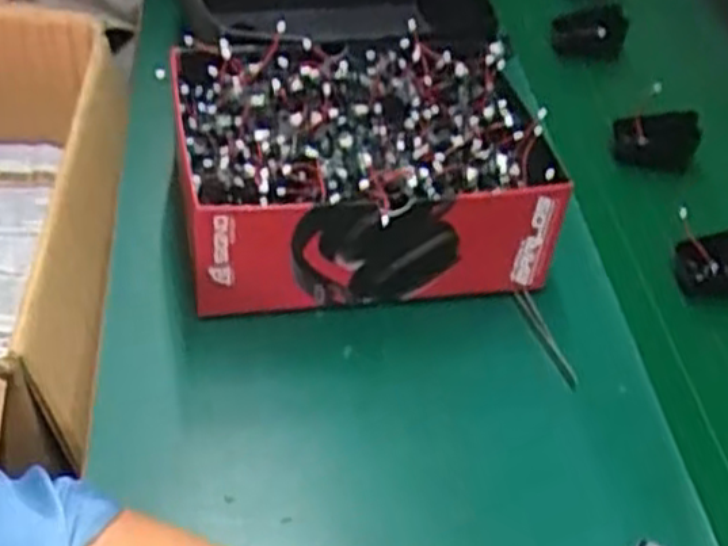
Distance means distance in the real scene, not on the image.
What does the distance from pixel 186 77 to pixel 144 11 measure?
334mm

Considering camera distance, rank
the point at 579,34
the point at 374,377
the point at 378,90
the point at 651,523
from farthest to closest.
the point at 579,34, the point at 378,90, the point at 374,377, the point at 651,523

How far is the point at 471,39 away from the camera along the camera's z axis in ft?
2.323

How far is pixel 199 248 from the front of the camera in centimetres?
57.0

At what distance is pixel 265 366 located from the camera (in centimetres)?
58.9

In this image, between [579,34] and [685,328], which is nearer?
[685,328]

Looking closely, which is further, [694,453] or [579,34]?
[579,34]

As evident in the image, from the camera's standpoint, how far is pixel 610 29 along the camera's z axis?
0.856 m

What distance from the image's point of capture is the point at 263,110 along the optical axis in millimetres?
623

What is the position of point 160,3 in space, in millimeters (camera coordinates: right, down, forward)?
(-195, -258, 923)

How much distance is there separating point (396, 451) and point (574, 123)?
38.1 centimetres

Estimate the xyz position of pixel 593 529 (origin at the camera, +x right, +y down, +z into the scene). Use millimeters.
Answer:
(128, 143, 532)

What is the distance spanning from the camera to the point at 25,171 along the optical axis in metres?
0.767

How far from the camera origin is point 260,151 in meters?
0.591

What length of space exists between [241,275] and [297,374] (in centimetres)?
7.0

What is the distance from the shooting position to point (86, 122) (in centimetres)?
63.5

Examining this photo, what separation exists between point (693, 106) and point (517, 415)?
12.76 inches

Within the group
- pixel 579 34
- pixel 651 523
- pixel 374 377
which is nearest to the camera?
pixel 651 523

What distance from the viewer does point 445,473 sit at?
1.821 ft

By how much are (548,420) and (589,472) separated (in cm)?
4.1

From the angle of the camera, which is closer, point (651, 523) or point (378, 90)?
point (651, 523)

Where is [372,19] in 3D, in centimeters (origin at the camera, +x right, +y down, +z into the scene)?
(0.7, -23.8, 91.0)

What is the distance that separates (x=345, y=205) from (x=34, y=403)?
0.209 m
